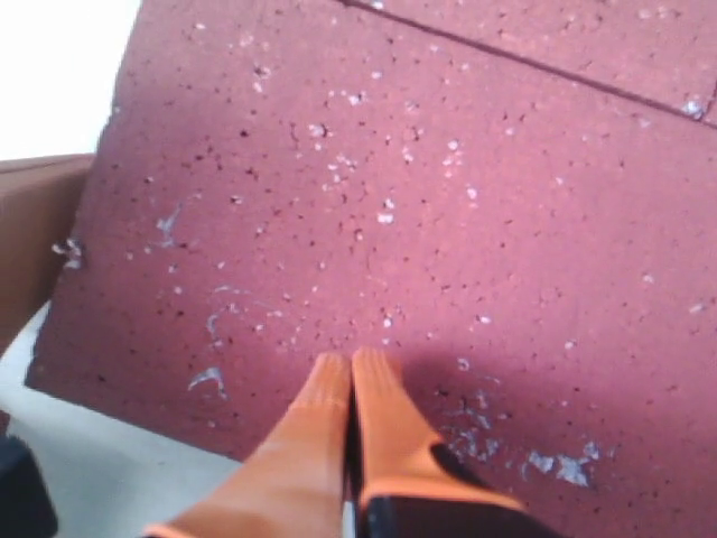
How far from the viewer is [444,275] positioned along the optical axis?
0.140 metres

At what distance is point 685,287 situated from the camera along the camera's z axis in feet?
0.455

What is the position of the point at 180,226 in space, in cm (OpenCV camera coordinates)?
(-4.4, -0.5, 13.9)

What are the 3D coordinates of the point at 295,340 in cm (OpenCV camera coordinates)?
(-1.6, 2.4, 14.2)

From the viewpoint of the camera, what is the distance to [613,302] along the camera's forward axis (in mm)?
140

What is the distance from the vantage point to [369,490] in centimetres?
6.9

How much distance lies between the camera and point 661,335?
0.460ft

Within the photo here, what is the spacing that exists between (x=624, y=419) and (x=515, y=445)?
0.093 ft

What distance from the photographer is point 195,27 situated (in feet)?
0.440

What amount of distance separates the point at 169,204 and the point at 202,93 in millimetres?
29

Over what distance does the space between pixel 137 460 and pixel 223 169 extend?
115 mm

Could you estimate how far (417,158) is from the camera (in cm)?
13.7

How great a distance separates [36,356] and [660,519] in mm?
167

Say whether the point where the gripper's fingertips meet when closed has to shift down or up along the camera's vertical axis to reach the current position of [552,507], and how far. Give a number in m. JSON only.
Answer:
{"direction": "down", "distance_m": 0.036}

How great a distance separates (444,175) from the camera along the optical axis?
0.137 metres

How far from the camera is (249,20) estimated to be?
134mm

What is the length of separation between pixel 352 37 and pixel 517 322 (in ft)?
0.268

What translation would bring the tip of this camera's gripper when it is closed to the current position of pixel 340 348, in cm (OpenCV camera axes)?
(-0.4, -0.6, 2.2)

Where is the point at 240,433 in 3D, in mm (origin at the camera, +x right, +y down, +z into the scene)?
(-30, 49, 145)

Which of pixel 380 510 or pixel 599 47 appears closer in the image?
pixel 380 510

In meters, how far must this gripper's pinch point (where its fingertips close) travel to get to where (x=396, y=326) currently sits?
0.026

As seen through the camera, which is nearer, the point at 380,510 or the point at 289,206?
the point at 380,510

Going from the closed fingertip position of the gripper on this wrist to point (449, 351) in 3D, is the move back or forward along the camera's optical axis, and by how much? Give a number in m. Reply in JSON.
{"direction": "forward", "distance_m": 0.022}

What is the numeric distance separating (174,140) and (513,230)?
0.286 feet

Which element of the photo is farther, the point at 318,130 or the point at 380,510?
the point at 318,130
